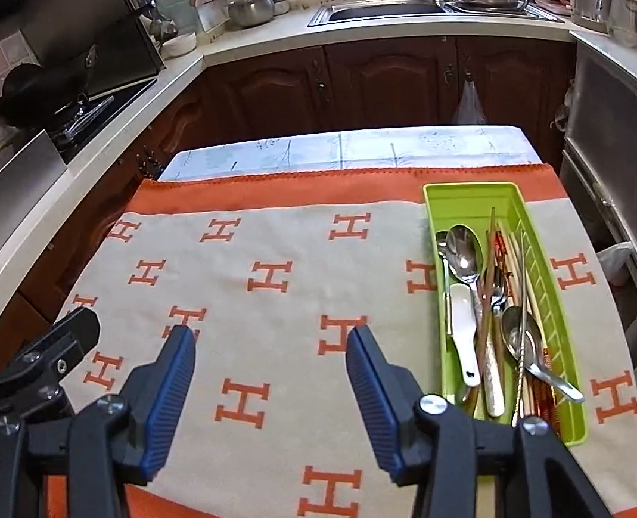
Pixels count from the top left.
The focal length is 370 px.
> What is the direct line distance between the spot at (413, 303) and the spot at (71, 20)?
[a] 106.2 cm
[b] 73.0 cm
a
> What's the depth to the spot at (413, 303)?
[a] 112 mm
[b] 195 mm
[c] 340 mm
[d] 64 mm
c
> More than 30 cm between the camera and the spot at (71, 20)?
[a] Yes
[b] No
a
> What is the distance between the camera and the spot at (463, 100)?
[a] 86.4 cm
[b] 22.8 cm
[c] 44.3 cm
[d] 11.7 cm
a
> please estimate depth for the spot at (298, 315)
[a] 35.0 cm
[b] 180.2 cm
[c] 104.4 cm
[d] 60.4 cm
a
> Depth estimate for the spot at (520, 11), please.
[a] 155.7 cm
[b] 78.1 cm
b
